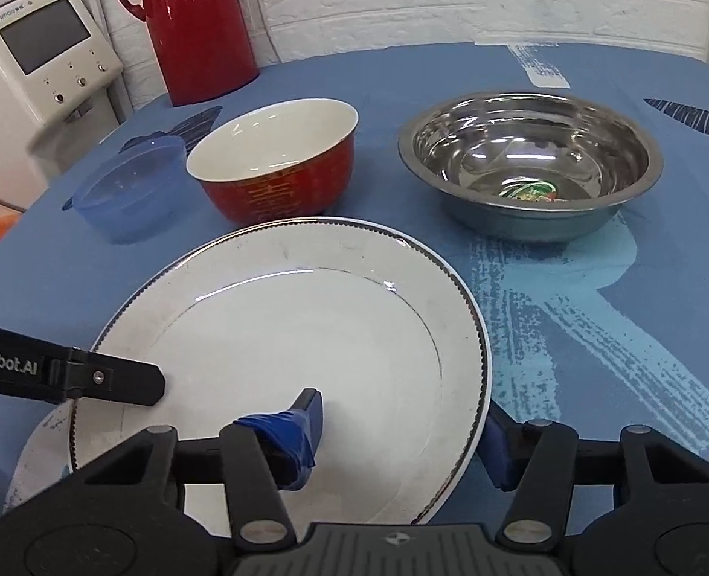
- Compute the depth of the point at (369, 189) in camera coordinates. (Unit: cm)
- 29.8 centimetres.
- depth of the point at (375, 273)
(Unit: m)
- 0.184 metres.
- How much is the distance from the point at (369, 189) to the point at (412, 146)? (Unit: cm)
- 6.7 centimetres.
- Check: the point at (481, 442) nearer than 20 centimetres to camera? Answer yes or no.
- Yes.
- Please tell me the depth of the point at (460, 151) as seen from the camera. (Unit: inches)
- 10.4 inches.
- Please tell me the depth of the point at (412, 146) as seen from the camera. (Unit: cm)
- 23.6 centimetres.
